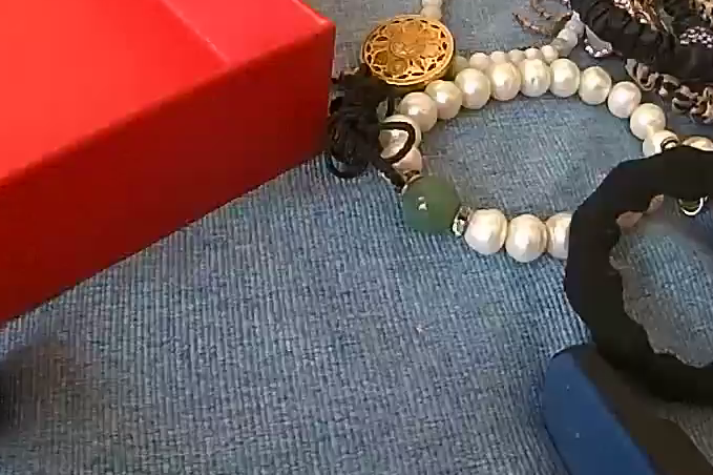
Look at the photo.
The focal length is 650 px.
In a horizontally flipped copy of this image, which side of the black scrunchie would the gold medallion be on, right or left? right
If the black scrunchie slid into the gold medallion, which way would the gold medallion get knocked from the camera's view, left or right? left
